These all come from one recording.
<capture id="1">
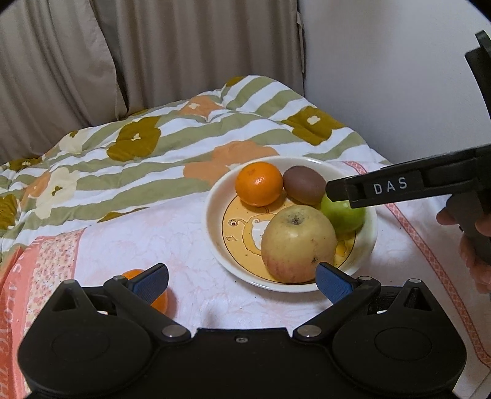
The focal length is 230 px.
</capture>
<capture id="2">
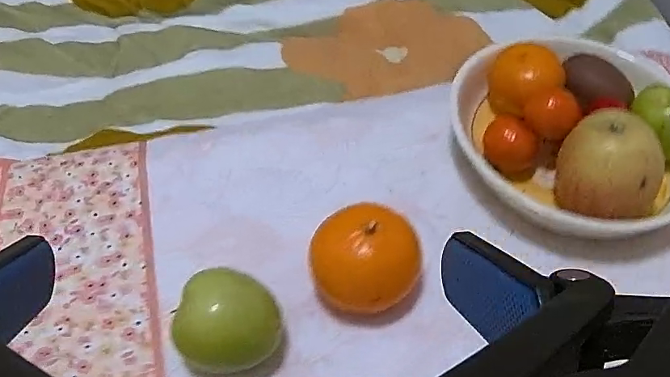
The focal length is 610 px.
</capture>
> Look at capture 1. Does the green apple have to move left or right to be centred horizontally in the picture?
Left.
